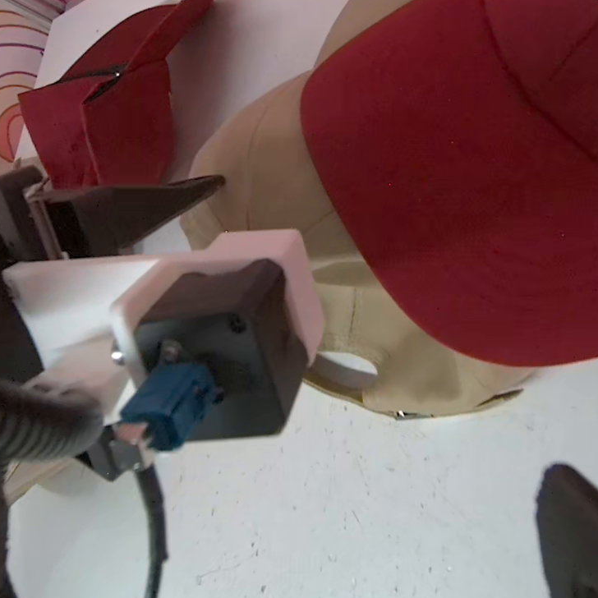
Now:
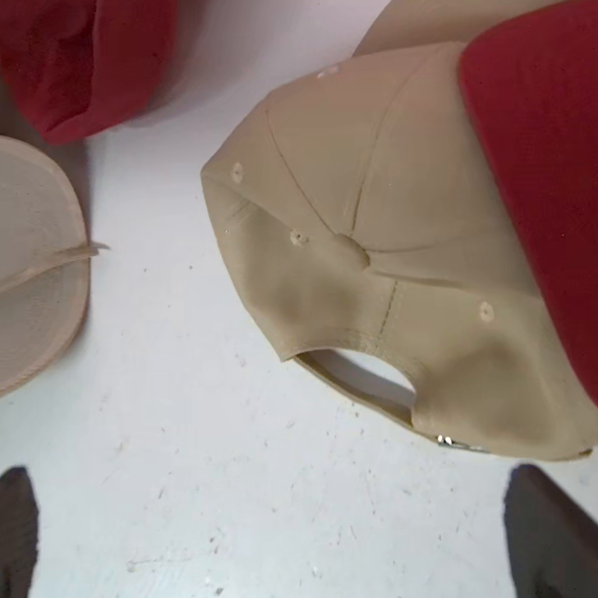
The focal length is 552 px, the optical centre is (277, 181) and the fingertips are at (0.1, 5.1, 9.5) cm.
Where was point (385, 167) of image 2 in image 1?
[259, 189]
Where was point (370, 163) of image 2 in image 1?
[246, 189]
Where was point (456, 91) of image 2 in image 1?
[299, 111]
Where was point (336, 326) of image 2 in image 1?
[321, 335]
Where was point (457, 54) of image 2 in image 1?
[308, 77]
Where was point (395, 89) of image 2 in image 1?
[257, 123]
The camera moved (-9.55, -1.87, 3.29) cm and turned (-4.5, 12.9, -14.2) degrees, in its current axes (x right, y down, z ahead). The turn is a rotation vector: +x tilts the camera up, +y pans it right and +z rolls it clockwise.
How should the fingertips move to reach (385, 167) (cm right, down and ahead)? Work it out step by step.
Match in image 1: (259, 189)
Lens distortion: small
Corrected for the turn = (259, 189) rotated by (4.5, -12.9, 14.2) degrees = (137, 125)
Disparity in x = 137 - 385 = -248 px
Pixels from centre = 137 - 277 = -140 px
Depth = (focal length * move right - pixels from centre * move ahead) / disparity = (552 * (-9.55) - (-140) * 3.29) / (-248) = (-5271.6 - (-460.6)) / (-248) = -4811 / (-248) = 19.4 cm
Right of the camera = (x - centre x) * depth / focal length = (385 - 277) * 19.4 / 552 = 3.8 cm
Down from the camera = (y - centre y) * depth / focal length = (167 - 181) * 19.4 / 552 = -0.5 cm
Offset = (right, down, depth) - fingertips = (3.8, -0.5, 19.4) - (0.1, 5.1, 9.5) = (3.7, -5.6, 9.9) cm
Between the fingers? no
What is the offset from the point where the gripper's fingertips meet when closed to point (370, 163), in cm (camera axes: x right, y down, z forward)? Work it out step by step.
Match in image 1: (246, 189)
Lens distortion: small
Corrected for the turn = (246, 189) rotated by (4.5, -12.9, 14.2) degrees = (123, 121)
Disparity in x = 123 - 370 = -247 px
Pixels from centre = 123 - 277 = -154 px
Depth = (focal length * move right - pixels from centre * move ahead) / disparity = (552 * (-9.55) - (-154) * 3.29) / (-247) = (-5271.6 - (-506.66)) / (-247) = -4764.94 / (-247) = 19.3 cm
Right of the camera = (x - centre x) * depth / focal length = (370 - 277) * 19.3 / 552 = 3.3 cm
Down from the camera = (y - centre y) * depth / focal length = (163 - 181) * 19.3 / 552 = -0.6 cm
Offset = (right, down, depth) - fingertips = (3.3, -0.6, 19.3) - (0.1, 5.1, 9.5) = (3.2, -5.7, 9.8) cm
Between the fingers? no
